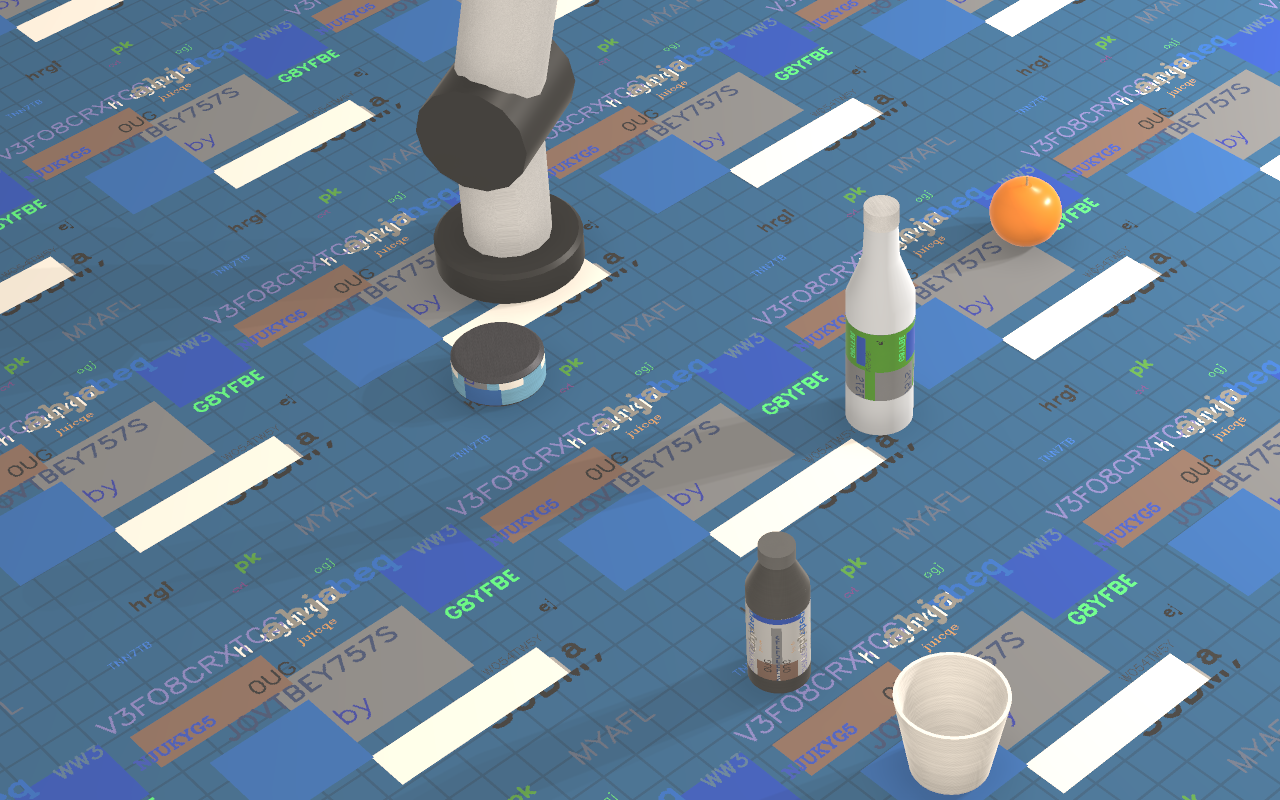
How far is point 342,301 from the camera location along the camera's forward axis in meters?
2.747

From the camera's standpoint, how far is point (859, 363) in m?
2.526

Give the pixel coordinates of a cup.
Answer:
(951, 719)

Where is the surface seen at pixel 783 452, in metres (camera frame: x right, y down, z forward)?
(0.126, 0.046, 2.561)

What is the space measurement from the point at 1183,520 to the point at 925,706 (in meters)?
0.335

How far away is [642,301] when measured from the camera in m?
2.726

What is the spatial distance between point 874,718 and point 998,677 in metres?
0.124

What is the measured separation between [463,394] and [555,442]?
0.339ft

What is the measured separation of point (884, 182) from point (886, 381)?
373 mm

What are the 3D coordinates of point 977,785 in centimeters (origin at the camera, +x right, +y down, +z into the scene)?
(26.1, 29.8, 225.9)

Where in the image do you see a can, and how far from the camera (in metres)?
(498, 364), 2.614 metres

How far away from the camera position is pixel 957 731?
2298 millimetres

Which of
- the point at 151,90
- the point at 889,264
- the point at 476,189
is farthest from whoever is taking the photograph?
the point at 151,90

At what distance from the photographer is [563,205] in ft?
9.137

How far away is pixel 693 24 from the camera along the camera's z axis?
3067 mm

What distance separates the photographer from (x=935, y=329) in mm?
2677

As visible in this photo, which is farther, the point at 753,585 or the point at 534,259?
the point at 534,259

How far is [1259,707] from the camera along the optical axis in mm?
2311

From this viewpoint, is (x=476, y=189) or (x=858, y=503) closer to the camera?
(x=858, y=503)
